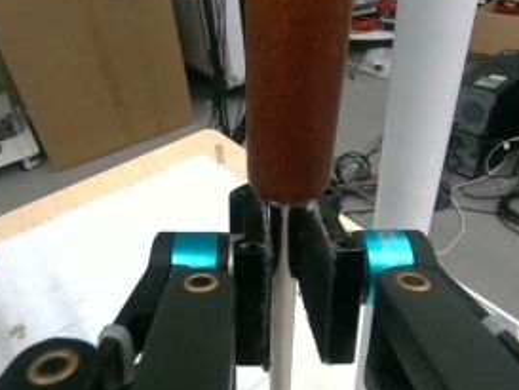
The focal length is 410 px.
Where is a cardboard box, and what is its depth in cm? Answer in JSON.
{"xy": [82, 25], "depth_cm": 168.0}
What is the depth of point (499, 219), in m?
1.388
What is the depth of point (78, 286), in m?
0.491
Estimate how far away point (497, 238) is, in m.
1.326
